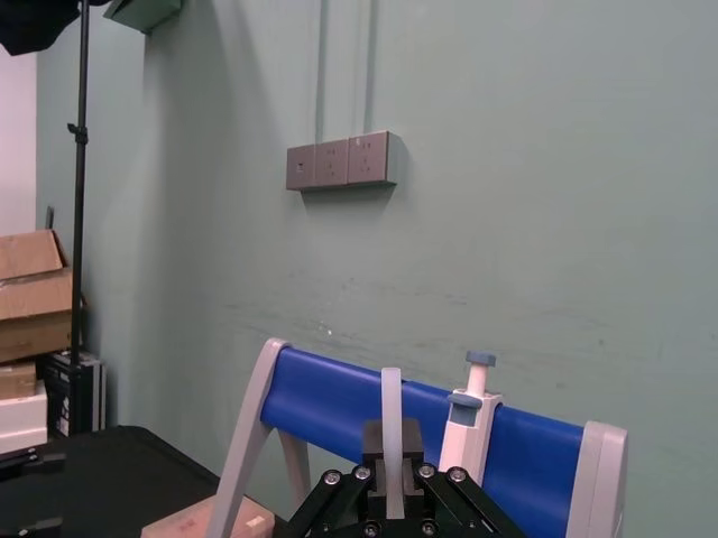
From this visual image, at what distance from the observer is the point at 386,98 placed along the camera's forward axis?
80.6 cm

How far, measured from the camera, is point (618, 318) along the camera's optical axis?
568 millimetres

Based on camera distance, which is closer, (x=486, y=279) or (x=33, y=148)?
(x=486, y=279)

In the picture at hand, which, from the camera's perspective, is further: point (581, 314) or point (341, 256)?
point (341, 256)

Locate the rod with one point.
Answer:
(389, 416)

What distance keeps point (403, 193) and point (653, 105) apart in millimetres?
382

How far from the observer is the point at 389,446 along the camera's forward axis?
6.08 inches

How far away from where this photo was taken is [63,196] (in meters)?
1.99

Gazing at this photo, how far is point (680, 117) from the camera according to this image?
52.7cm

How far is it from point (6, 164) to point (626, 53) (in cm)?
264.1

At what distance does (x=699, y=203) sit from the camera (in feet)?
1.69

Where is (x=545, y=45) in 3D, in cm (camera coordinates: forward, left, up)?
(62.7, -26.1, 33.1)

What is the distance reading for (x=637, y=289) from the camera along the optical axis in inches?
21.80

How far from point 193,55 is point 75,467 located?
1081 mm

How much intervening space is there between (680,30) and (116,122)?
1.69 metres

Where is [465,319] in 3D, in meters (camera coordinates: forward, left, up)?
(0.707, -0.162, -0.070)

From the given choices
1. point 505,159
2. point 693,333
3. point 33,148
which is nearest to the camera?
point 693,333

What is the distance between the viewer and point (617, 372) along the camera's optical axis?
56.8cm
